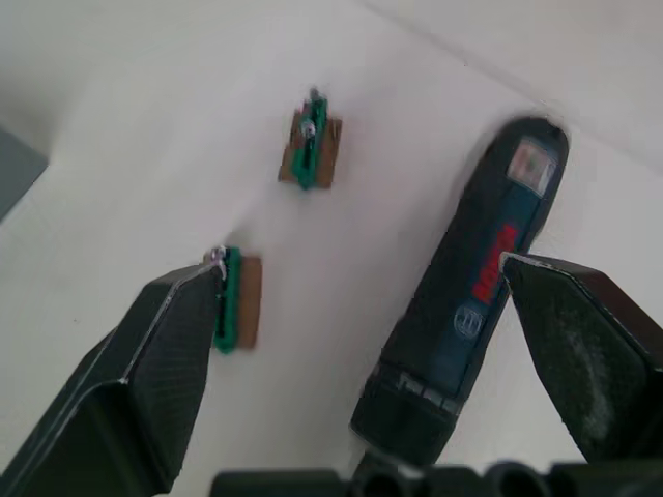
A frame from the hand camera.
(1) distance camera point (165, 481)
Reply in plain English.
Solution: Its depth is about 0.068 m.
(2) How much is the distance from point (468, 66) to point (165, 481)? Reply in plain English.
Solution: It comes to 0.229 m.
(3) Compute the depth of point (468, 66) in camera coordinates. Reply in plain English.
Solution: The camera is 0.219 m from point (468, 66).
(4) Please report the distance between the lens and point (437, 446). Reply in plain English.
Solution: It's roughly 0.161 m from the lens.
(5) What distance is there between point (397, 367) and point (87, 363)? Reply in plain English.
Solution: ~0.125 m
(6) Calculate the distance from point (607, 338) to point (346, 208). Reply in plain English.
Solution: approx 0.147 m
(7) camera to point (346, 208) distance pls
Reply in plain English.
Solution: About 0.204 m from the camera.
